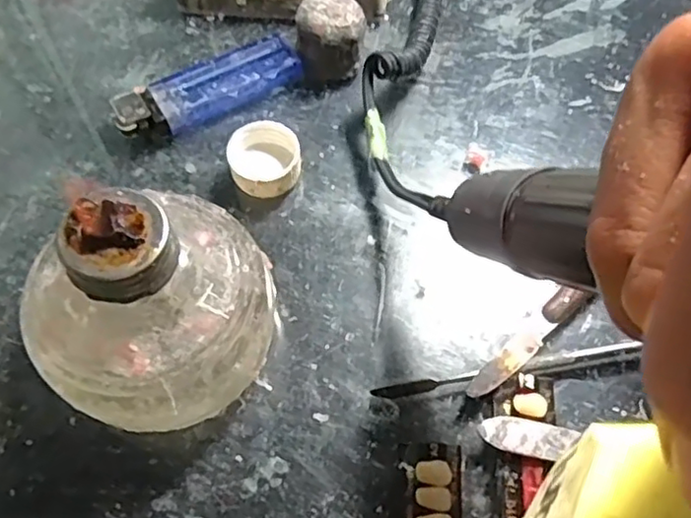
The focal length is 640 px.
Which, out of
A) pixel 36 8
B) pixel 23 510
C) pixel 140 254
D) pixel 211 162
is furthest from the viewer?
pixel 36 8

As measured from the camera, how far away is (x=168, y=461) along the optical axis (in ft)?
0.72

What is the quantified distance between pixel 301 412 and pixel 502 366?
0.07m

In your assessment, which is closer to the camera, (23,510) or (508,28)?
(23,510)

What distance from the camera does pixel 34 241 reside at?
0.26m

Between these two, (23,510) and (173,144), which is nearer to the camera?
(23,510)

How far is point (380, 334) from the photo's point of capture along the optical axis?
0.24 meters

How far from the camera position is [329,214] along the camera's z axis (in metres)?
0.27

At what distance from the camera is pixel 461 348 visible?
23.9 centimetres

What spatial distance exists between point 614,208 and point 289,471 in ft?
0.52

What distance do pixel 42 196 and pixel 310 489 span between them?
0.16 metres

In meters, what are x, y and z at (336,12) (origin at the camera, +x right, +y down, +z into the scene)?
(-0.004, -0.106, 0.273)

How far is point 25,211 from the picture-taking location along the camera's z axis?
264 mm

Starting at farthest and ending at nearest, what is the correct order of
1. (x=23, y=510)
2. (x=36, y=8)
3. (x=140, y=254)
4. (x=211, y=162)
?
1. (x=36, y=8)
2. (x=211, y=162)
3. (x=23, y=510)
4. (x=140, y=254)

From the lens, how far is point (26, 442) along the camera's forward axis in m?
0.22

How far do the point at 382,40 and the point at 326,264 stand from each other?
0.12 meters

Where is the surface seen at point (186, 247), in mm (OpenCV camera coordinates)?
(-48, -4, 198)

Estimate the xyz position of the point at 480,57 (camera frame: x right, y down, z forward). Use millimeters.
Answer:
(66, -98, 305)

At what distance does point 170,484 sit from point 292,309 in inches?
2.87

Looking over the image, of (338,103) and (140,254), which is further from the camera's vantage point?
(338,103)

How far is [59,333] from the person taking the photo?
19.1 centimetres

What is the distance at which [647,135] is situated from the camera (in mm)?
99

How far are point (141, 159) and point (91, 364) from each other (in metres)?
0.12
